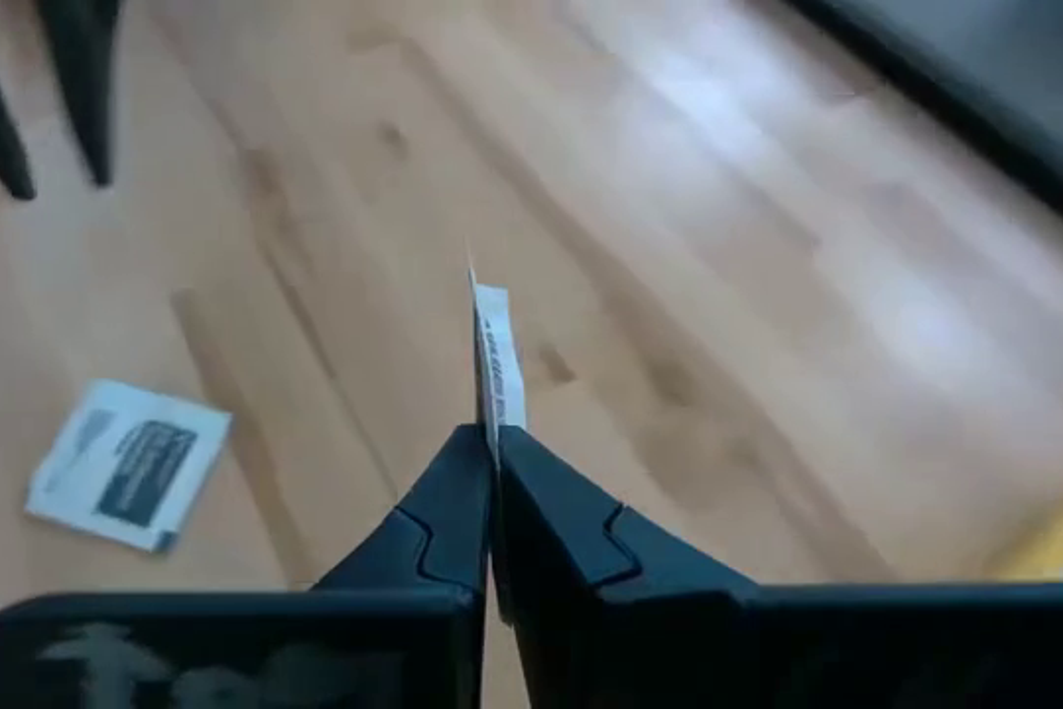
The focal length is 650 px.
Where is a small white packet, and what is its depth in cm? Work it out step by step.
Pixel: (123, 469)
Edge pixels: (55, 439), (199, 487)
Size in pixels = √((199 − 55)² + (487 − 439)²) = 152 px
Actual size ≈ 5.7 cm
Depth = focal length × actual size ÷ size in pixels = 650 × 5.7 ÷ 152 = 24.4 cm
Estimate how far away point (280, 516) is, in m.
0.223
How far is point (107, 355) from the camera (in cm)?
25.0
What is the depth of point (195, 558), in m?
0.215
